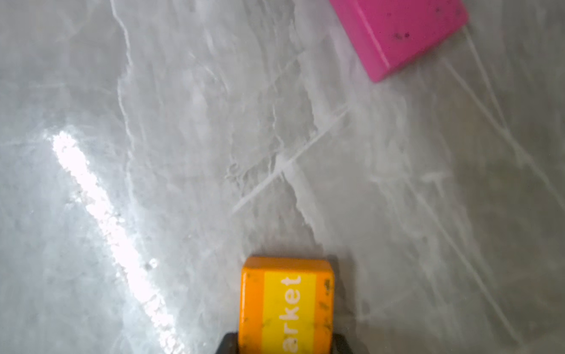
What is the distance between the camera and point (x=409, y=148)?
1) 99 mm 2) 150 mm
1
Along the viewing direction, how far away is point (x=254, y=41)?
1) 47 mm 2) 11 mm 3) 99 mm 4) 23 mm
3
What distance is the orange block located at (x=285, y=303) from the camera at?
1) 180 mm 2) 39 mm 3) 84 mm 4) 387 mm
3
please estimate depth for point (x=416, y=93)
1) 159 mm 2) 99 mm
2
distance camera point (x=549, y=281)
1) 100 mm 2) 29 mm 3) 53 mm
1
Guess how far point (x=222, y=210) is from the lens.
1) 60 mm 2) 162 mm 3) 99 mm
3
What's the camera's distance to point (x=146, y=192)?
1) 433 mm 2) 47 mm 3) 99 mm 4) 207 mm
3
